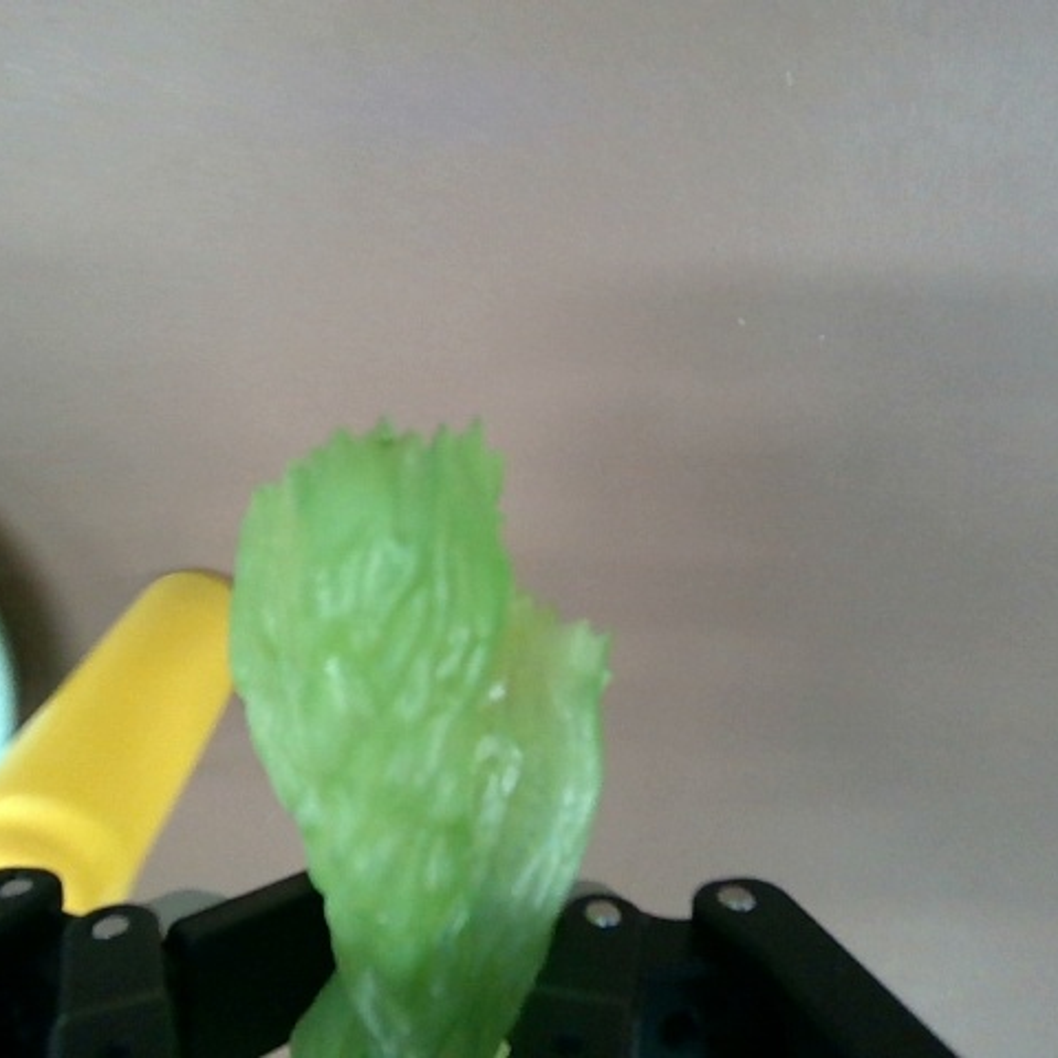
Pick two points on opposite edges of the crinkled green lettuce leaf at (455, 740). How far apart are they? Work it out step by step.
True size ≈ 4.7 cm
Edge pixels: (254, 740), (600, 740)
Apparent size = 600 − 254 = 346 px
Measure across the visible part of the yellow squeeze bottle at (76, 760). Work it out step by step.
True size ≈ 4.9 cm
Edge pixels: (29, 722), (160, 827)
Apparent size = √((160 − 29)² + (827 − 722)²) = 168 px
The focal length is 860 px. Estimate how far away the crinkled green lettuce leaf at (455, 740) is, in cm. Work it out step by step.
Depth = focal length × true size ÷ apparent size = 860 × 4.7 ÷ 346 = 11.7 cm
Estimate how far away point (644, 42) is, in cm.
25.6
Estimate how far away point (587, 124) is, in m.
0.265
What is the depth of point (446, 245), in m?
0.280
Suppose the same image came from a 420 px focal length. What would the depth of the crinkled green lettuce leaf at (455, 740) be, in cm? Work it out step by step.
Depth = focal length × true size ÷ apparent size = 420 × 4.7 ÷ 346 = 5.7 cm
